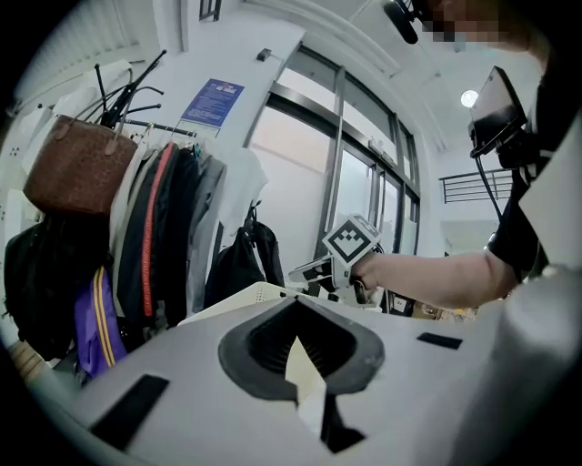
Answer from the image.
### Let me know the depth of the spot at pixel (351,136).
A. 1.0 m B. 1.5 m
B

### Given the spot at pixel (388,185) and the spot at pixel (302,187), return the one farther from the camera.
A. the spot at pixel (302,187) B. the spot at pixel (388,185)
B

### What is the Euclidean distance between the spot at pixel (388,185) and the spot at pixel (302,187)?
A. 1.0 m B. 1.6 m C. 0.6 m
B

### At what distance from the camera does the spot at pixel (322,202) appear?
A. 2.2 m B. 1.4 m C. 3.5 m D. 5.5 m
B

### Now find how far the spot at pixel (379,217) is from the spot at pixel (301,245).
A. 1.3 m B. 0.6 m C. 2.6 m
A

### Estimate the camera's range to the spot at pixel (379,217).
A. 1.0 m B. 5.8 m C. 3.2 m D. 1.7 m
D

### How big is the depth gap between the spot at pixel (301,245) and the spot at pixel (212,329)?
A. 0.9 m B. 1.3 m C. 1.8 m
B

